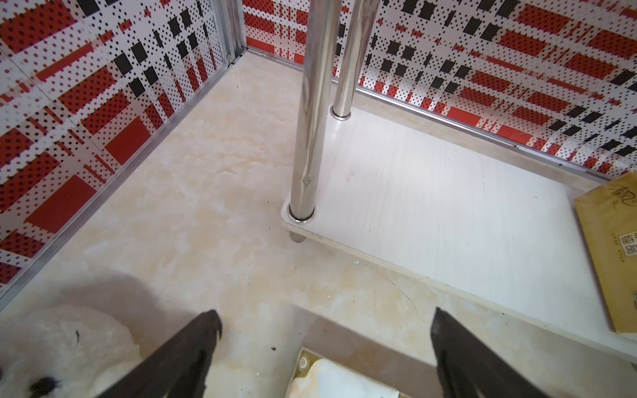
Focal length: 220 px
(1) Is the Euclidean distance from the gripper fingertips to the white plush toy at (69, 350) greater than 10 centimetres? (yes/no)
Solution: yes
(2) Does the chrome leg at (363, 13) lie to the right of the claw here? (yes/no)
Solution: yes
(3) Which way does the white plush toy at (69, 350) have to go in the picture to reach the chrome leg at (363, 13)? Up or down?
Solution: up
